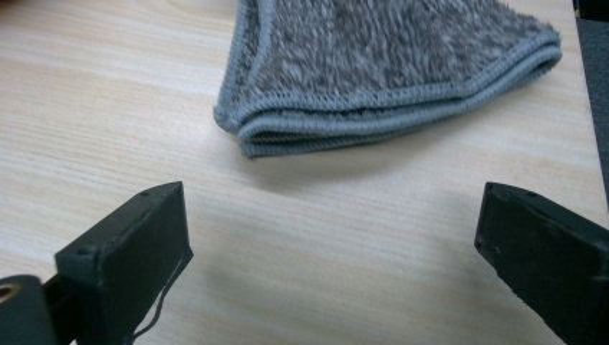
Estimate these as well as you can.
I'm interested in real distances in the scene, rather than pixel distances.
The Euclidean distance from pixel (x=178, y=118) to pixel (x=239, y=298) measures 7.9 cm.
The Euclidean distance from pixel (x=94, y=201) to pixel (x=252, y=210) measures 6.0 cm.
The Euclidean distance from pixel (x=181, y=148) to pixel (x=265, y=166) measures 3.5 cm.
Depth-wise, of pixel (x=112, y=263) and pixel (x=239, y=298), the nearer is pixel (x=112, y=263).
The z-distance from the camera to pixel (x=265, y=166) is 12.1 cm.
